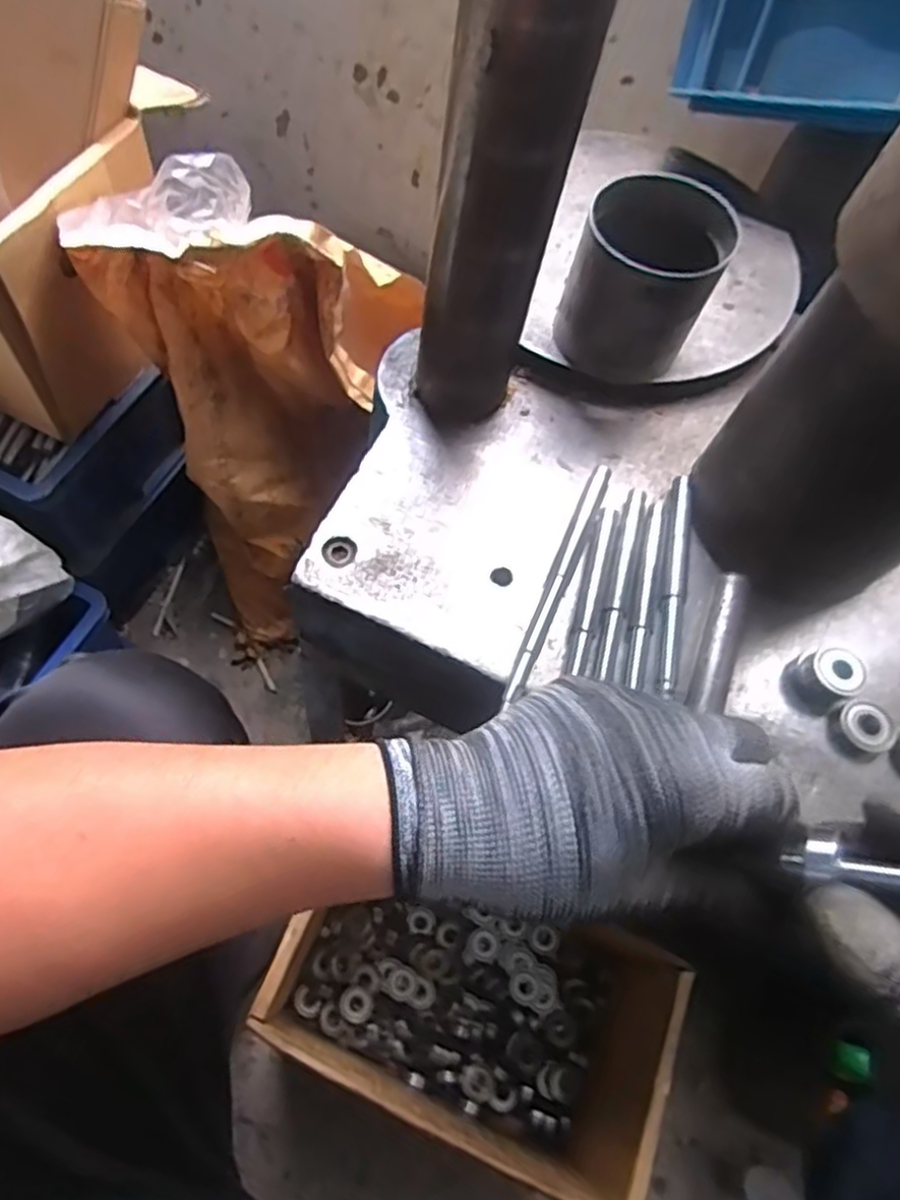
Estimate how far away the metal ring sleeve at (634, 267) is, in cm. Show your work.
Endpoints: (681, 176), (611, 385)
Physical size ≈ 14.1 cm
Size in pixels = √((681 − 611)² + (385 − 176)²) = 220 px
Focal length ≈ 730 px
Distance = focal length × physical size ÷ size in pixels = 730 × 14.1 ÷ 220 = 46.8 cm
